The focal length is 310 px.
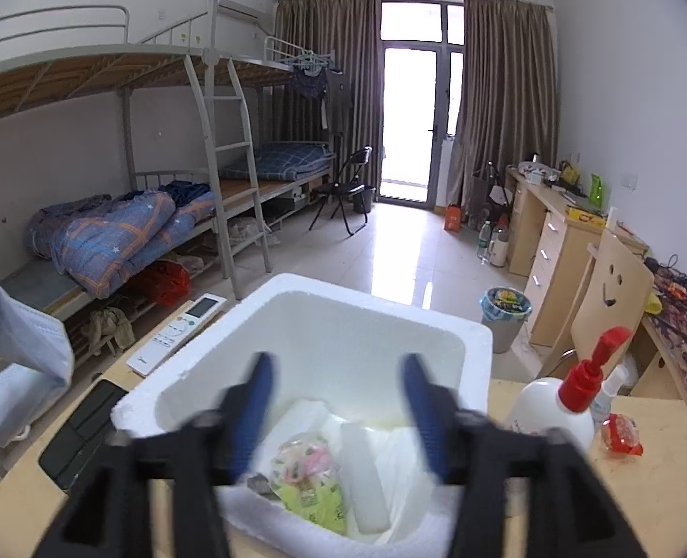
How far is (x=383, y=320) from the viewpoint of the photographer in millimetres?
210

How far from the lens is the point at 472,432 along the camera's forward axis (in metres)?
0.07

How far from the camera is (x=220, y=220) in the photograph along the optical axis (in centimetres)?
155.2

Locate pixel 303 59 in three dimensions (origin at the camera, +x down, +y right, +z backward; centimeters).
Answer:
(-195.4, -34.7, -219.3)

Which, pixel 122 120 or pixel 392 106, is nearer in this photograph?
pixel 122 120

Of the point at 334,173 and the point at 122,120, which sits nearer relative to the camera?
the point at 122,120

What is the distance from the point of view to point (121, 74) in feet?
3.84

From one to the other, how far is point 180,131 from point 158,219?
162.9 centimetres

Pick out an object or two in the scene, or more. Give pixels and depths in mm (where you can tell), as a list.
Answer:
- white remote control [178, 333]: 381 mm
- dark tablet [81, 433]
- wooden table [656, 490]

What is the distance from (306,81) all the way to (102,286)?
224.7 cm

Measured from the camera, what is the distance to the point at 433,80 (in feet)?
9.15

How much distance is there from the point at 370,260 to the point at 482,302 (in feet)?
3.36

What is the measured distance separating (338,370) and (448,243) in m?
2.61

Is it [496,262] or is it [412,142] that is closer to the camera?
[496,262]

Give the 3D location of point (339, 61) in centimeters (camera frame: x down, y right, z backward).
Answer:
(-244.9, -3.0, -280.2)

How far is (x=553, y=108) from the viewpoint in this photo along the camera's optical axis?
2.24 m

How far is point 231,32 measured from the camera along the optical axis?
2.30 meters

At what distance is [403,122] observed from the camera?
10.277 ft
